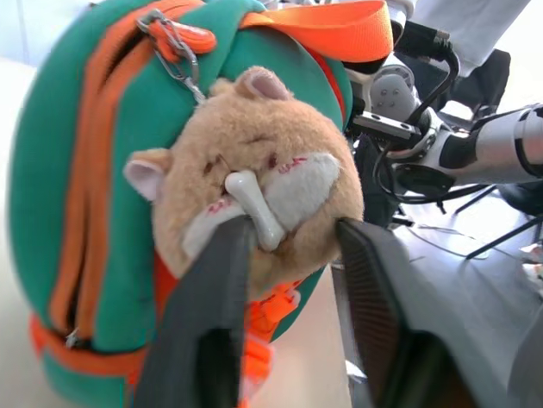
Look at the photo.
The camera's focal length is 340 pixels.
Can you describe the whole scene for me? A green bag with orange trim sits on a pale surface, with a round tan plush animal hanging from it by a metal chain. Two dark gripper fingers reach in from the bottom of the view. On the right there is a robot arm with black cables, above a grey floor.
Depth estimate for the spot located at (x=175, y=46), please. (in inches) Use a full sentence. The distance between the camera and the spot located at (x=175, y=46) comes out to 4.8 in.
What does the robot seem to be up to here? The gripper seems to be reaching for a plush charm hanging on a bag.
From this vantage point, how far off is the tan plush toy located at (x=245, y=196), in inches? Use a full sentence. In camera coordinates, the tan plush toy located at (x=245, y=196) has a depth of 3.9 in.
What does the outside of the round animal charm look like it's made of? Soft, fuzzy plush fabric
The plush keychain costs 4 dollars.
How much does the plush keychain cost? The plush keychain costs 4 dollars.
